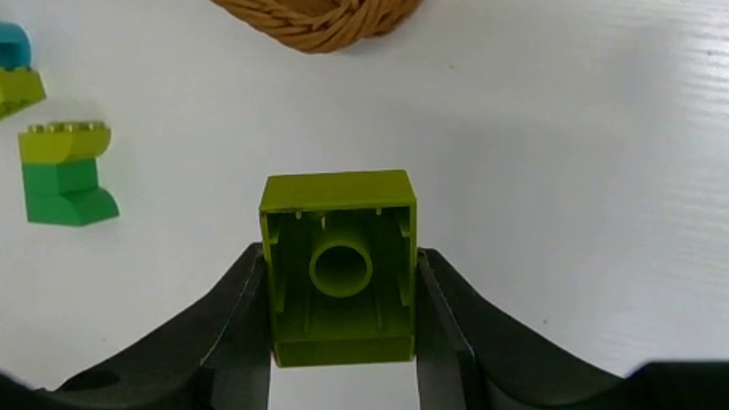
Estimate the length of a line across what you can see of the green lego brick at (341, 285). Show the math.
Actual span ~ 4.2 cm
Opposite edges: (336, 175), (346, 362)
Span in the image = sqrt((346 - 336)**2 + (362 - 175)**2) = 187 px
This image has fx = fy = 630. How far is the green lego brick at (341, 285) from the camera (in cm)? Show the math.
Distance from the camera = focal length * actual span / span in the image = 630 * 4.2 / 187 = 14.1 cm
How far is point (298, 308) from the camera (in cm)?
14.1
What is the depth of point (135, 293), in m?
0.410
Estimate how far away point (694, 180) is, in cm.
26.5
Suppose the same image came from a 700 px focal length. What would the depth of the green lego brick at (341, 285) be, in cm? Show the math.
Distance from the camera = focal length * actual span / span in the image = 700 * 4.2 / 187 = 15.7 cm
